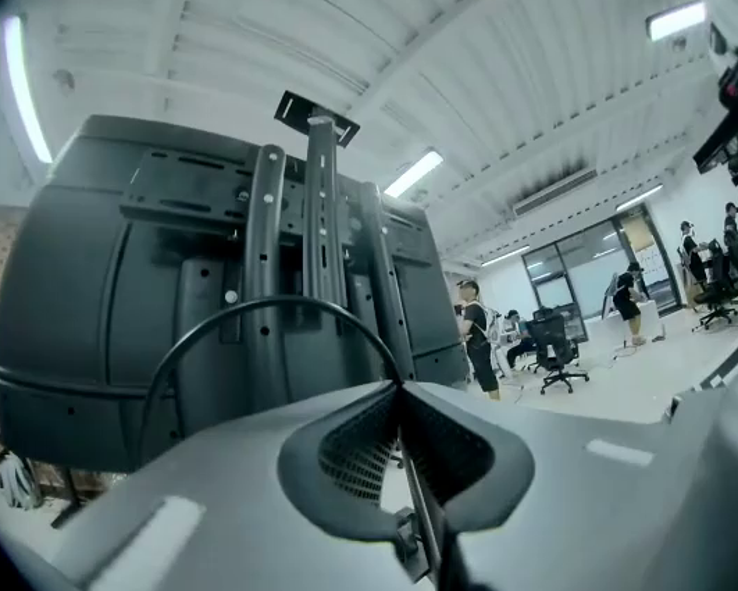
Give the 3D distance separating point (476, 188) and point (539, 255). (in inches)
roughly 136.2 inches
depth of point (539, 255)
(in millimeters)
4082 millimeters from the camera.
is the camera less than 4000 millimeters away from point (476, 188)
yes
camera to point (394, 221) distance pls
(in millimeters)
About 511 millimeters.
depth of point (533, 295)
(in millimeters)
4148 millimeters.
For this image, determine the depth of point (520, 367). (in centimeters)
342.5 centimeters, roughly.
